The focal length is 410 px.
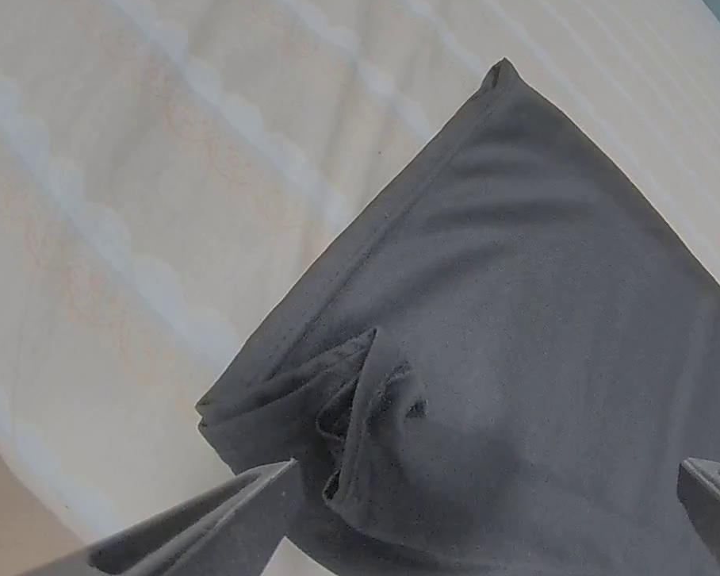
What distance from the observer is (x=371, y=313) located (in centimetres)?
17.3

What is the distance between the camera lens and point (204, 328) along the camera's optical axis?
0.158 meters

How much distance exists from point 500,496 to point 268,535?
11.3 centimetres

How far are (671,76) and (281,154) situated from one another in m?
0.498

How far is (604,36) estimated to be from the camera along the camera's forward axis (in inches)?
13.14

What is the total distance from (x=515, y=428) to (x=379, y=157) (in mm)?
146

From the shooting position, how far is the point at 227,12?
0.647 ft

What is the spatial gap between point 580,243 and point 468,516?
6.55 inches

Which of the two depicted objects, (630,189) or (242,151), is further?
(630,189)

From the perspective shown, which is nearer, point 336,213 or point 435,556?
point 435,556

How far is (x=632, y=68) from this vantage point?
336mm

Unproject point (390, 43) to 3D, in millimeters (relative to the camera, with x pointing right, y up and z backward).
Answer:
(11, 146, -227)

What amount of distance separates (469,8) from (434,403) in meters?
0.279

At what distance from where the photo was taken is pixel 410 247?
18.9 centimetres

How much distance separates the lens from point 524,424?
0.177m

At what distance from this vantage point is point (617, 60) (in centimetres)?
32.7

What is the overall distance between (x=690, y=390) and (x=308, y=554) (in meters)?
0.260

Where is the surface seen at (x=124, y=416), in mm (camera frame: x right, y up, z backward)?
(-86, -44, -142)

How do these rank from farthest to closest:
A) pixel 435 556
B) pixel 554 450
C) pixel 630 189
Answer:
pixel 630 189
pixel 554 450
pixel 435 556

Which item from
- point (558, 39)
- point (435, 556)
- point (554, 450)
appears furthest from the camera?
point (558, 39)

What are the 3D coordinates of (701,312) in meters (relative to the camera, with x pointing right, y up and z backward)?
(0.260, -0.023, -0.246)

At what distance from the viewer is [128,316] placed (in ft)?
0.496

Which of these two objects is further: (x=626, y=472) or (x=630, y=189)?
(x=630, y=189)
